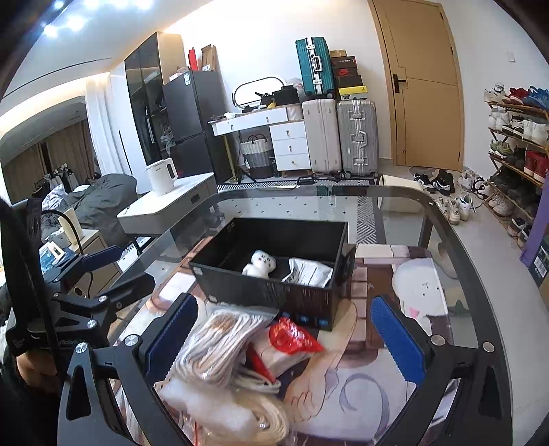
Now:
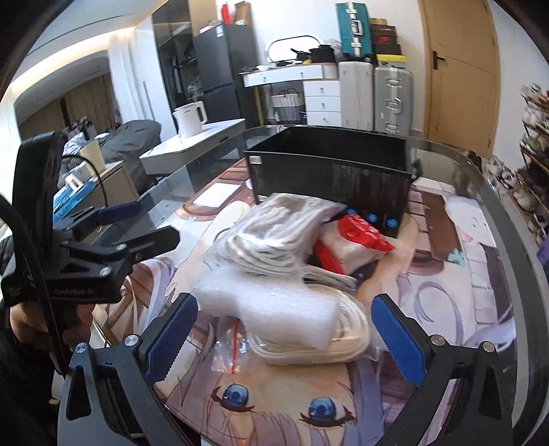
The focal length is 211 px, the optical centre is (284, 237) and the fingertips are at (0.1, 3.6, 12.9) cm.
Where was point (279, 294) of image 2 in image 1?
[213, 405]
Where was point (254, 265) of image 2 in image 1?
[195, 384]
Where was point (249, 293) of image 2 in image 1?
[194, 401]
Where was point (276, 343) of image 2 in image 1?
[217, 434]
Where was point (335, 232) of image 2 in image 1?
[267, 339]
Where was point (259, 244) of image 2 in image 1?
[194, 374]
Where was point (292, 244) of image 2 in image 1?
[216, 375]
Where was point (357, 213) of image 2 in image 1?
[289, 316]
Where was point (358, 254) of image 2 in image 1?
[286, 359]
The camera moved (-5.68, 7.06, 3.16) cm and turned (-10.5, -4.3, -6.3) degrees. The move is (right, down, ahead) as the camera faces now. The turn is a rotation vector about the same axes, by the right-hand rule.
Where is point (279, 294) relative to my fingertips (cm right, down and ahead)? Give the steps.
Match in image 1: (213, 405)
Lens distortion: too large to triangulate
Estimated depth ~ 11.2 cm
Right of the camera = (x - centre x) * depth / focal length = (279 - 284) * 11.2 / 211 = -0.3 cm
Down from the camera = (y - centre y) * depth / focal length = (294 - 237) * 11.2 / 211 = 3.0 cm
From the fingertips = (right, down, depth) - fingertips = (-0.3, 3.0, 11.2) - (0.1, 3.6, 12.9) = (-0.4, -0.6, -1.7) cm
Would closing now pinch that exact spot? yes
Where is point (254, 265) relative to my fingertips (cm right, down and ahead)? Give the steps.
Match in image 1: (195, 384)
Lens distortion: too large to triangulate
Estimated depth ~ 12.2 cm
Right of the camera = (x - centre x) * depth / focal length = (254 - 284) * 12.2 / 211 = -1.7 cm
Down from the camera = (y - centre y) * depth / focal length = (265 - 237) * 12.2 / 211 = 1.6 cm
From the fingertips = (right, down, depth) - fingertips = (-1.7, 1.6, 12.2) - (0.1, 3.6, 12.9) = (-1.8, -2.0, -0.7) cm
Would closing now pinch that exact spot? no
